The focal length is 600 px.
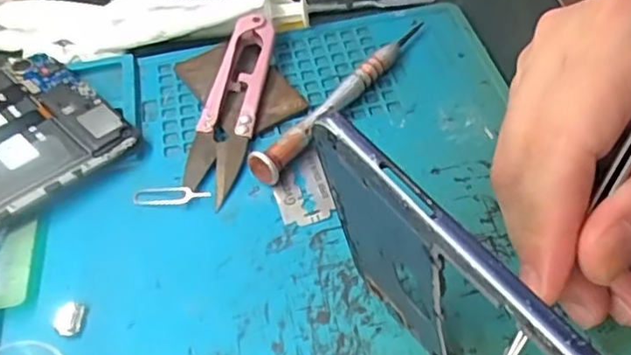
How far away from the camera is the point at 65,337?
0.659 ft

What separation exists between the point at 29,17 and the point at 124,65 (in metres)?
0.06

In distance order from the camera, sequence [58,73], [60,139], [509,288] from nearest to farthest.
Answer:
[509,288]
[60,139]
[58,73]

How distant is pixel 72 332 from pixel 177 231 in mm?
50

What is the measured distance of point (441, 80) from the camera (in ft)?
0.89

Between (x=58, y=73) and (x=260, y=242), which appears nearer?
(x=260, y=242)

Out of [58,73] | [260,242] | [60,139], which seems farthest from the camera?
[58,73]

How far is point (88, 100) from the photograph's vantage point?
265 millimetres

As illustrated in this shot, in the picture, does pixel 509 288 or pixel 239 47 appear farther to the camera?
pixel 239 47

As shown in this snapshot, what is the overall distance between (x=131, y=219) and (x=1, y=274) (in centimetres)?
4.7

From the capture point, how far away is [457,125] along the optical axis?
0.25m

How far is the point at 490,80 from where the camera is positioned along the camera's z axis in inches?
10.55

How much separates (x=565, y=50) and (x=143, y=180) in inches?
6.34

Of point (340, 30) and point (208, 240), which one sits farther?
point (340, 30)

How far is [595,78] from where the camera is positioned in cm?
16.1

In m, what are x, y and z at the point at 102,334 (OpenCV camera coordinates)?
(-0.070, 0.052, 0.202)

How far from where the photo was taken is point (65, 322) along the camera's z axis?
0.20m

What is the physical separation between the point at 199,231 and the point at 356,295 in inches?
2.55

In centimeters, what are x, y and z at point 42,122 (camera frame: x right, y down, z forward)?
(-10.8, -2.1, 25.4)

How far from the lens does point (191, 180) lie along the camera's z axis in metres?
0.24

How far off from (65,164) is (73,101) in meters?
0.04

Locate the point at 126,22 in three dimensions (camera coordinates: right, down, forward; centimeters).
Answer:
(-9.0, -7.3, 30.8)

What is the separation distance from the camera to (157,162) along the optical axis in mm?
253
